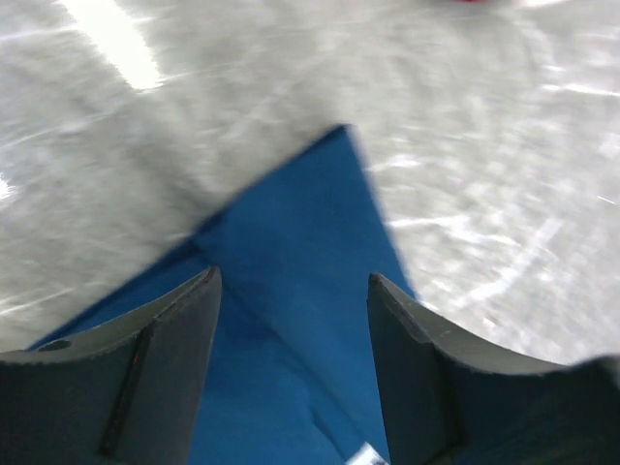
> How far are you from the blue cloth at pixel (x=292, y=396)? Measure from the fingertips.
roughly 6.3 inches
